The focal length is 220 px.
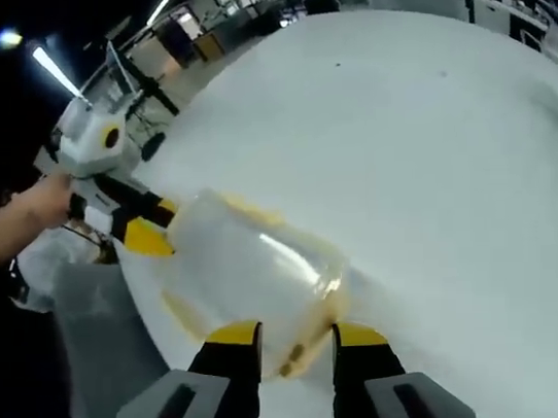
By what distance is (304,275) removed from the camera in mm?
197

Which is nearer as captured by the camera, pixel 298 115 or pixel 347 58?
pixel 298 115

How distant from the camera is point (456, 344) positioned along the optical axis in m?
0.109

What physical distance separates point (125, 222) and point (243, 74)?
0.553 metres

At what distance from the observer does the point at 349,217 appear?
0.210m

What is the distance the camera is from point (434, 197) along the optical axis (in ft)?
0.579

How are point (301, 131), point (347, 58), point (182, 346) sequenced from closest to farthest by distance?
point (182, 346)
point (301, 131)
point (347, 58)

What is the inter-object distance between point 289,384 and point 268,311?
7.8 cm

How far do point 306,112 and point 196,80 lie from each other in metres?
4.037

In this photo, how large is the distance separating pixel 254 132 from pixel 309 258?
0.241 metres

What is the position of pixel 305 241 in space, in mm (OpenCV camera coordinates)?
(26, 33, 217)

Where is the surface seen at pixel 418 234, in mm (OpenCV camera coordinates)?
(128, 22, 170)

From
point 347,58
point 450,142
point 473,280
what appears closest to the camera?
point 473,280

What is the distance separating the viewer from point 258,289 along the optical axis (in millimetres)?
213

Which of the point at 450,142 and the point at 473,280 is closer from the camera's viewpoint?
the point at 473,280

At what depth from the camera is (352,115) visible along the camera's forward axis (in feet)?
0.902

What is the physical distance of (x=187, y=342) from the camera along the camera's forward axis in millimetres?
224

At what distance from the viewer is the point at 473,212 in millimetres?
150

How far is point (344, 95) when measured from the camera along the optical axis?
304 mm

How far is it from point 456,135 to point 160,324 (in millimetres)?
480

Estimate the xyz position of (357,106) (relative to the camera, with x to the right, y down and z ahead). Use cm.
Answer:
(11.2, -15.2, 28.0)

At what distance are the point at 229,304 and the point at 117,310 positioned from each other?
26.8cm

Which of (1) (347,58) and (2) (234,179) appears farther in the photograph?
(1) (347,58)
